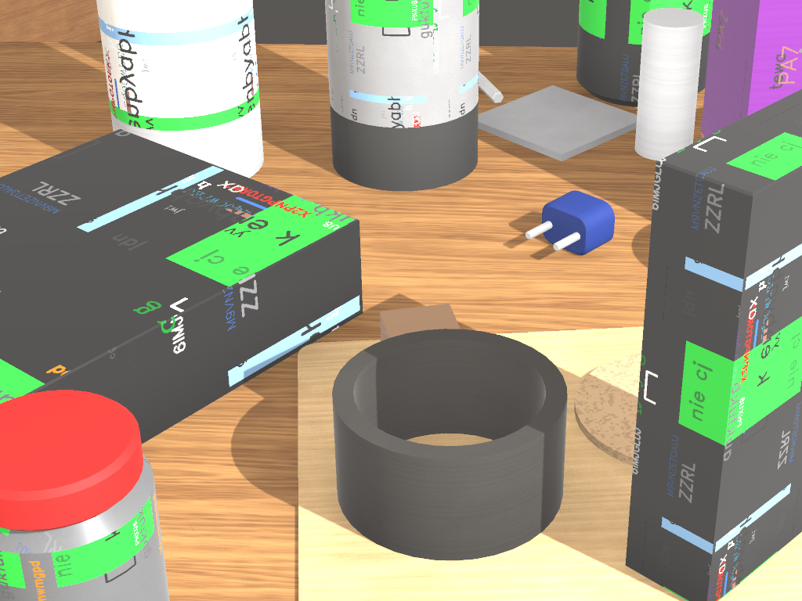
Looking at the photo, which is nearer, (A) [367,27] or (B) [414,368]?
(B) [414,368]

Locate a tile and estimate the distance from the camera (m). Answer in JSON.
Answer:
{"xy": [557, 122], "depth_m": 0.917}

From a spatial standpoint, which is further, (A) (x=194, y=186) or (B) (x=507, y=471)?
(A) (x=194, y=186)

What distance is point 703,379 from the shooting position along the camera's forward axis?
19.30 inches

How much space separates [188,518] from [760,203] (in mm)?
267

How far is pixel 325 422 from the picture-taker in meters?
0.642

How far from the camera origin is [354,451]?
1.829 feet

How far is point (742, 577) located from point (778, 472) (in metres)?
0.043

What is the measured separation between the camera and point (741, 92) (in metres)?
0.734

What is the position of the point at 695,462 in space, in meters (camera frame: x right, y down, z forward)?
(0.102, 0.056, 0.507)

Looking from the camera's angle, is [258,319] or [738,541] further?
[258,319]

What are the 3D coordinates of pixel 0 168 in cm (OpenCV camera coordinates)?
(-24.3, -8.0, 88.4)

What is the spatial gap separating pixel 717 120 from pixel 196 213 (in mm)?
282

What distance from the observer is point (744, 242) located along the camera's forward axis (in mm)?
456

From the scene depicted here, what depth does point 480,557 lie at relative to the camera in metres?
0.561

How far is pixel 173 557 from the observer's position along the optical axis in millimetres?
567

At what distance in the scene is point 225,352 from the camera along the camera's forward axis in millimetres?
655

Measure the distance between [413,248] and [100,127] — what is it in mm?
263

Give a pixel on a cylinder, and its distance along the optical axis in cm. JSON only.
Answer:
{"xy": [668, 81], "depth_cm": 85.0}
